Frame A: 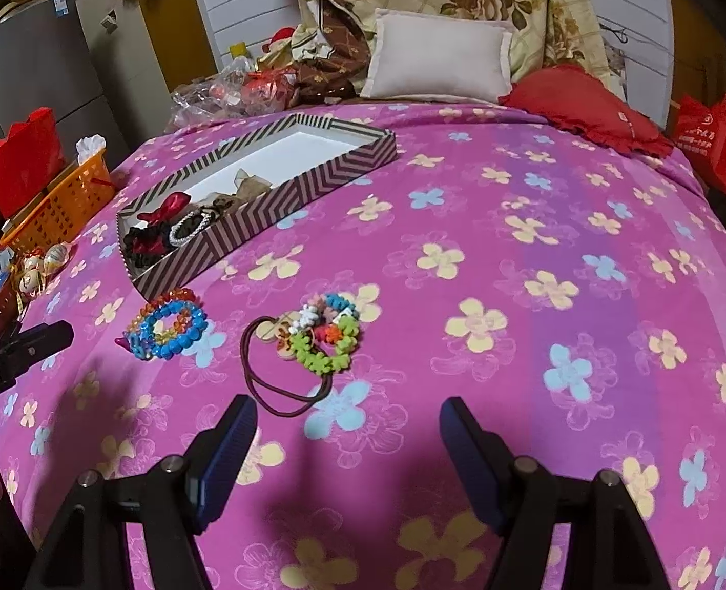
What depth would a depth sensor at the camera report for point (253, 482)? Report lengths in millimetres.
140 millimetres.
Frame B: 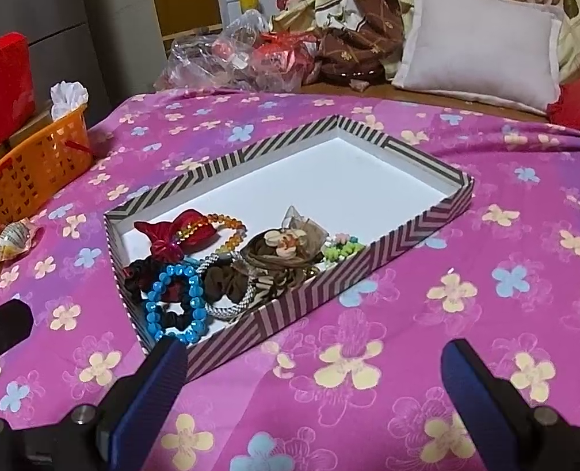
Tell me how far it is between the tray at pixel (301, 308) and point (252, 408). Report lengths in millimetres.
81 millimetres.
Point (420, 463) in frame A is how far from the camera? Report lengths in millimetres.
141 millimetres.
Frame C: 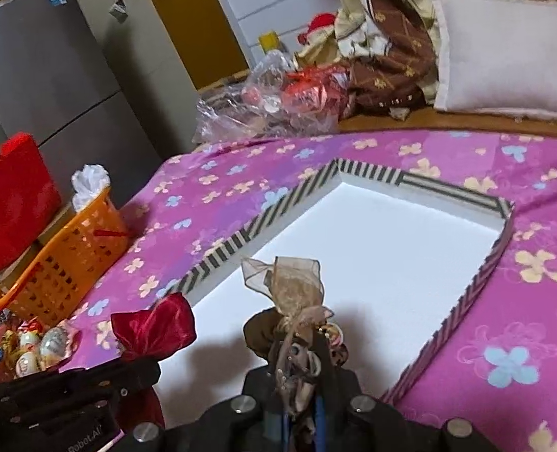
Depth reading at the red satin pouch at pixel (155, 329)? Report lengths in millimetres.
192 millimetres.
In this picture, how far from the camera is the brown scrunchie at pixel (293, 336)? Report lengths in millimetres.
120 millimetres.
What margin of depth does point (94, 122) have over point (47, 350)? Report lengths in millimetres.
773 millimetres.
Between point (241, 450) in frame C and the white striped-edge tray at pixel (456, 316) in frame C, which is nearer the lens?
Point (241, 450) in frame C.
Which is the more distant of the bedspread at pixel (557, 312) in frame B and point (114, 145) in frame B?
Point (114, 145) in frame B.
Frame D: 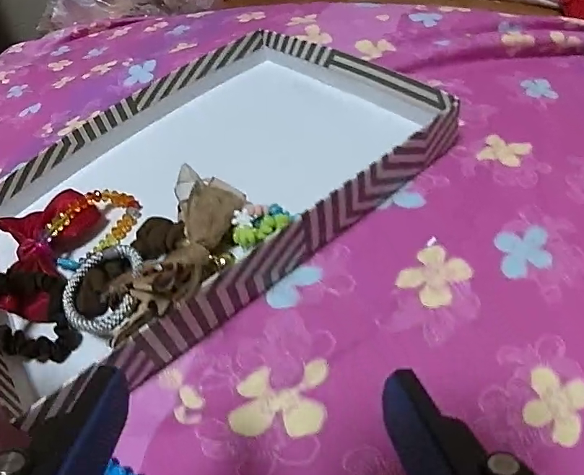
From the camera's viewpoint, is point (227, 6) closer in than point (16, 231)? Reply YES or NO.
NO.
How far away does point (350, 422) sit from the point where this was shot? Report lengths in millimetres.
183 millimetres.
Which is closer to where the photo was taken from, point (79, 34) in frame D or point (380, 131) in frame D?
Point (380, 131) in frame D.
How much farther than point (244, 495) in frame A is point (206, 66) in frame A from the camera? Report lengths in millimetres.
824 millimetres.
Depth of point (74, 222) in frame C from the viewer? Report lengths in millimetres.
432 millimetres.
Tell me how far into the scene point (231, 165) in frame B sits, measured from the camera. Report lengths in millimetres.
416 millimetres.
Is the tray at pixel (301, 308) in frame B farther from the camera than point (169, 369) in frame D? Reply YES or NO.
YES.
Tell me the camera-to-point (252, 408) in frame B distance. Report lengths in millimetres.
211 millimetres.
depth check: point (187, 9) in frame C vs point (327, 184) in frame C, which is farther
Point (187, 9) in frame C.
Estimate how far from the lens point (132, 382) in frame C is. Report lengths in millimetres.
161 millimetres.
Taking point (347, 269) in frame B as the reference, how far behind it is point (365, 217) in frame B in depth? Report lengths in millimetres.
84 millimetres.
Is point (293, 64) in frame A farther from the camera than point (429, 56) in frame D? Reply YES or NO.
YES.
